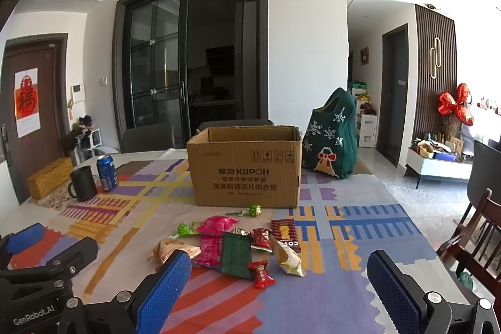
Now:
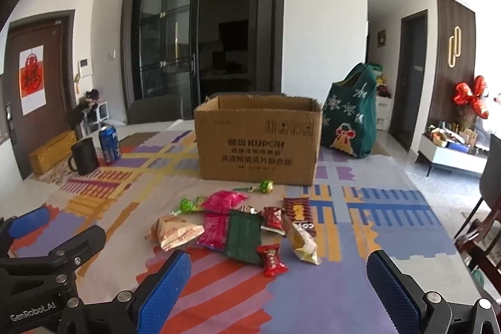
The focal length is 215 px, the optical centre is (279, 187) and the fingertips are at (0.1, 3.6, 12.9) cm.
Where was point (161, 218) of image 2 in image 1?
[161, 241]
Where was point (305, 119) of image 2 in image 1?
[286, 148]
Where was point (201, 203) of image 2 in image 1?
[197, 227]
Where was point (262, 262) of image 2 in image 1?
[253, 276]
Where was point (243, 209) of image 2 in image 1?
[234, 231]
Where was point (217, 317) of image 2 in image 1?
[215, 324]
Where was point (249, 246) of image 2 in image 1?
[240, 263]
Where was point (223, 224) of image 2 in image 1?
[217, 245]
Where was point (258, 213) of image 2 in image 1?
[248, 235]
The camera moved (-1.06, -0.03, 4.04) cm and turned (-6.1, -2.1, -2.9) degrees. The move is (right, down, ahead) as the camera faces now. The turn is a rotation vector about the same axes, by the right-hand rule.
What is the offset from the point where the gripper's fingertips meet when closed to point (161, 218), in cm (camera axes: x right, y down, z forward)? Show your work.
In image 1: (161, 241)
Lens distortion: too large to triangulate
Depth ≈ 26.8 cm
Right of the camera ≈ -16.7 cm
Down from the camera ≈ 4.3 cm
Offset = (right, down, depth) − fingertips = (-16.7, 4.3, 26.8) − (0.1, 3.6, 12.9) = (-16.8, 0.7, 13.9) cm
Is that point where the fingertips would close? no
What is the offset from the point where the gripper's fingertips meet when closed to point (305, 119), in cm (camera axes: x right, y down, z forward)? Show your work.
In image 1: (286, 148)
Lens distortion: small
Without the rotation = (286, 148) rotated by (6.1, 2.1, 2.9) degrees = (297, 124)
Parallax in x = 297 − 305 = -8 px, too small to triangulate
Depth ≈ 34.6 cm
Right of the camera ≈ 4.4 cm
Down from the camera ≈ -11.3 cm
Offset = (right, down, depth) − fingertips = (4.4, -11.3, 34.6) − (0.1, 3.6, 12.9) = (4.3, -14.9, 21.7) cm
Is that point where the fingertips would close? no
